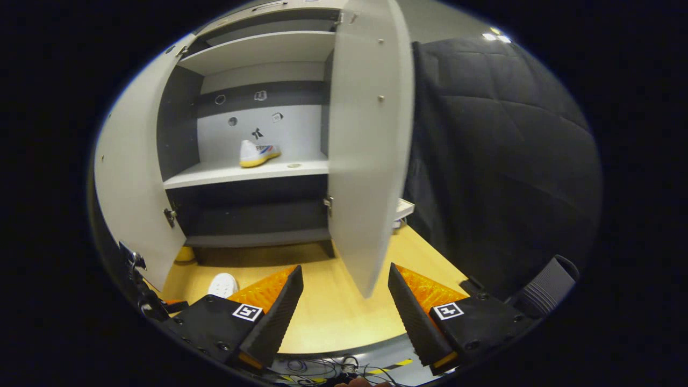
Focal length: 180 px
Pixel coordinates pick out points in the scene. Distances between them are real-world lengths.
est. distance the point at column 446, row 266 to the point at column 388, row 91: 62.4cm
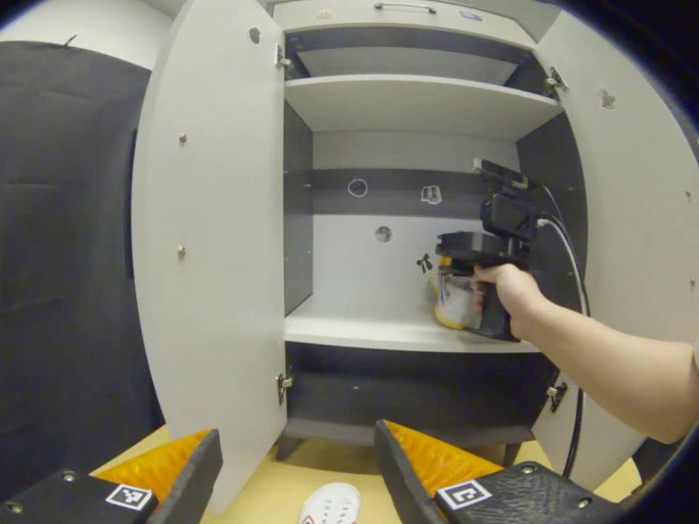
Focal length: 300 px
est. distance the point at column 386, row 130 to the point at column 419, row 463: 69.0cm
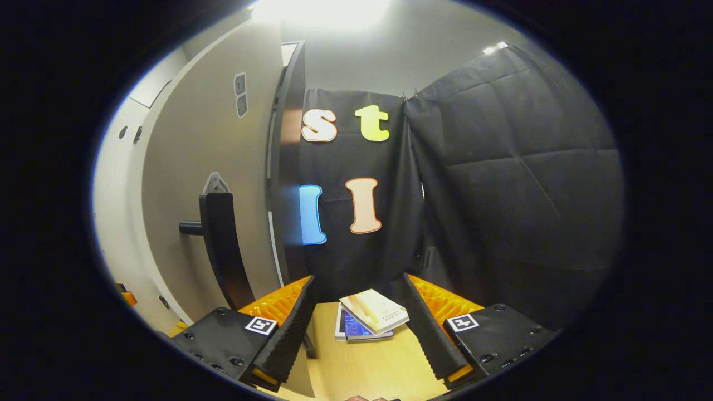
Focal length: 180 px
est. distance the point at column 416, row 76 to the point at column 314, row 240: 146.8cm
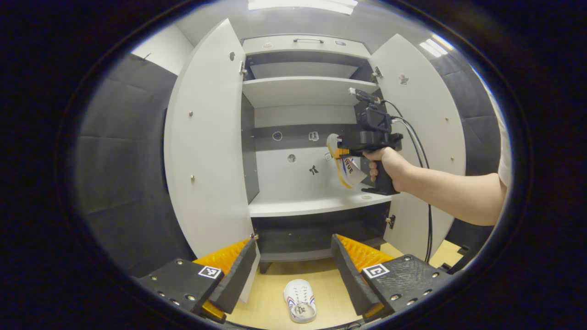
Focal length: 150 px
est. distance the point at column 300, row 177 to the point at column 285, row 63: 60.9cm
